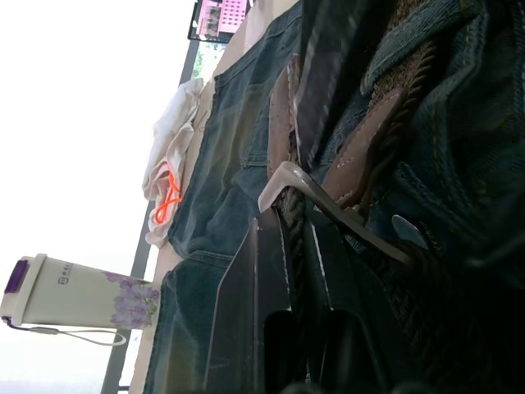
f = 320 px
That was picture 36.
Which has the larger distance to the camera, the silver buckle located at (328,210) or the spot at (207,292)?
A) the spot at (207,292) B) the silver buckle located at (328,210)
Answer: A)
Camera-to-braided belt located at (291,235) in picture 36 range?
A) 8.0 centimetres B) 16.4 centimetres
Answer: A)
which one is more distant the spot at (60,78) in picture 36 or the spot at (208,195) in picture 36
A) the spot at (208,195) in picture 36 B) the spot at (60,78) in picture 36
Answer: B)
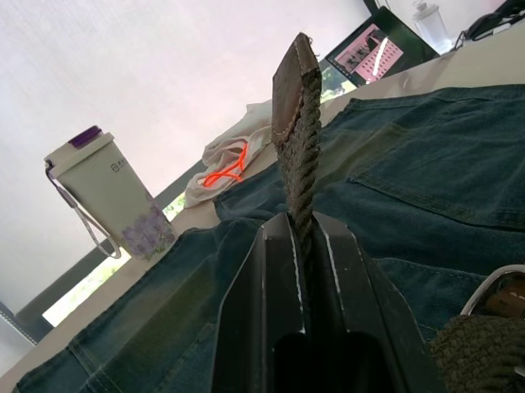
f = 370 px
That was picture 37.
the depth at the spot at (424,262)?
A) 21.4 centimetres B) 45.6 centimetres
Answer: A)
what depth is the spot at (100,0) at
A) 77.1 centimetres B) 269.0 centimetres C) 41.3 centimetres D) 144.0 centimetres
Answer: A)
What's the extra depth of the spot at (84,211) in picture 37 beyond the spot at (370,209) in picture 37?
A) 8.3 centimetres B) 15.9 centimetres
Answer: B)
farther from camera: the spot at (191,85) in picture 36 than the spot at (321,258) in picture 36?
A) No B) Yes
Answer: B)
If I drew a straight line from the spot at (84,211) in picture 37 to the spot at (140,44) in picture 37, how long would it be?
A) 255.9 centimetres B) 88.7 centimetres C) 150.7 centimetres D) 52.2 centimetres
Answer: D)
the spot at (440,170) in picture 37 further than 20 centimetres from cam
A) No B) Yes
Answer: B)
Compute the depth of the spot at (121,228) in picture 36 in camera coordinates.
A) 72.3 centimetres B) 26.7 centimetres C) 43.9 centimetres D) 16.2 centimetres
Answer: A)
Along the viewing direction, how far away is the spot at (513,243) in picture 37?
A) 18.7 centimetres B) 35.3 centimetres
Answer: A)
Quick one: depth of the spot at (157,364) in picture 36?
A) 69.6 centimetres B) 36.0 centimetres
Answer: B)
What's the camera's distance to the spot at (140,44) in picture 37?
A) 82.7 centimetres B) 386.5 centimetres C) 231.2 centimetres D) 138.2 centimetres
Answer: A)
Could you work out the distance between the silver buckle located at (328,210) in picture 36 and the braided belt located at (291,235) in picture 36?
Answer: 1.1 centimetres
